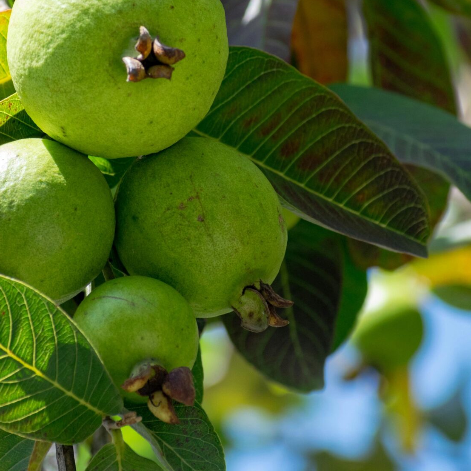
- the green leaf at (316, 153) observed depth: 43 centimetres
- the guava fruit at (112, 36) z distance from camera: 36 centimetres
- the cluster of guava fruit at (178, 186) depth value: 37 centimetres
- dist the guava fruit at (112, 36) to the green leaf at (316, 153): 10 centimetres
